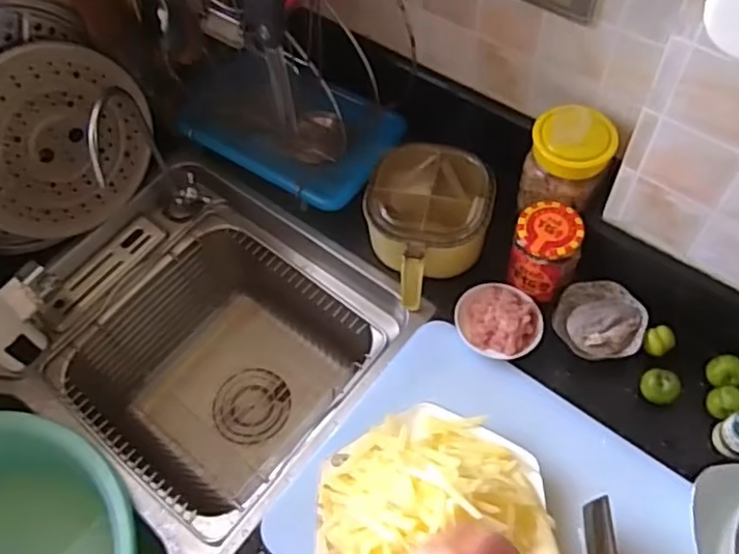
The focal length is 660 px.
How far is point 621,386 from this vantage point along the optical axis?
0.692 metres

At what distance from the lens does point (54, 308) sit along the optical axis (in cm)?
83.4

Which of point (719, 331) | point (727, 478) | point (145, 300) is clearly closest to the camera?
point (727, 478)

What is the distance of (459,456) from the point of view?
1.992 feet

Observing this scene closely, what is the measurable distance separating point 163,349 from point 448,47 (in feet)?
1.796

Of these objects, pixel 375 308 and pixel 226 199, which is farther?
pixel 226 199

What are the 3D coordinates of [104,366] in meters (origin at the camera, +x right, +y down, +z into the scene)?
(-0.341, 0.116, 0.859)

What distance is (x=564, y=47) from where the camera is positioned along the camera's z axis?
26.14 inches

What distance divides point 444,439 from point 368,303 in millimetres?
231

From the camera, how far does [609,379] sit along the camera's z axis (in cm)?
69.7

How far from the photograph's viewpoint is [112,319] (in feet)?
2.799

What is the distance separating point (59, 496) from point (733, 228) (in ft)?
2.913

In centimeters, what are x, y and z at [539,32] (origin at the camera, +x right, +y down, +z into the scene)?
(17.1, -24.6, 66.6)

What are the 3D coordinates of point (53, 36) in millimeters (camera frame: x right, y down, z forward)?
(-349, -266, 740)

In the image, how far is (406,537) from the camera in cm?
55.1

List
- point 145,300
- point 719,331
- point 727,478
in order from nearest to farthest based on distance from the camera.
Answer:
1. point 727,478
2. point 719,331
3. point 145,300

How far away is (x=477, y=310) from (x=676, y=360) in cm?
21.4

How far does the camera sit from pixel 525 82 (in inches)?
28.70

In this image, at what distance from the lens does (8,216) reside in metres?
0.771

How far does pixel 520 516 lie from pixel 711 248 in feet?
1.009

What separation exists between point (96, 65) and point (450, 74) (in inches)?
16.20

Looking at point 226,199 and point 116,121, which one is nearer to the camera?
point 116,121

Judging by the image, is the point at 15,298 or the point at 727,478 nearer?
the point at 727,478
